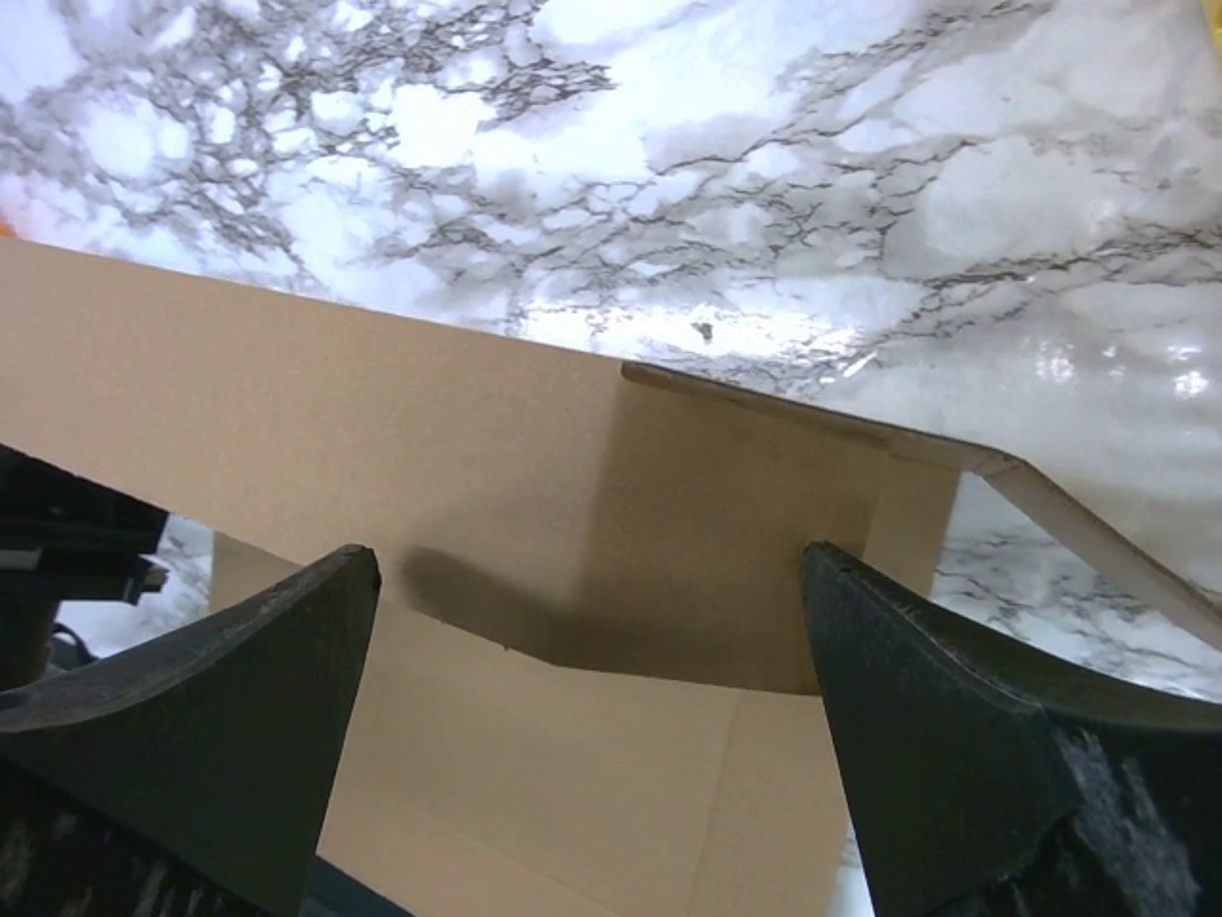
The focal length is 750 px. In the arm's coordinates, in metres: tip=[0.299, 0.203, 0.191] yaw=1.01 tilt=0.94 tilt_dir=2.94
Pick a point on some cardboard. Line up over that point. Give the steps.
Cardboard: pixel (583, 511)
Spot straight below the gripper: (585, 561)
Error right in the image ≈ -0.001 m
Error up in the image ≈ 0.010 m
Image right, in the arm's axes = (cos(yaw), sin(yaw)) = (cos(1.01), sin(1.01)) = (0.532, 0.847)
Image up, in the arm's axes = (-sin(yaw), cos(yaw)) = (-0.847, 0.532)
Move = error right × image right + error up × image up = -0.001 × (0.532, 0.847) + 0.010 × (-0.847, 0.532) = (-0.009, 0.004) m
Target = tip + move = (0.299, 0.203) + (-0.009, 0.004) = (0.290, 0.207) m
Length of the move = √((-0.009)² + 0.004²) = 0.010 m
Already lined up (within 0.02 m)? 0.010 < 0.02, so yes
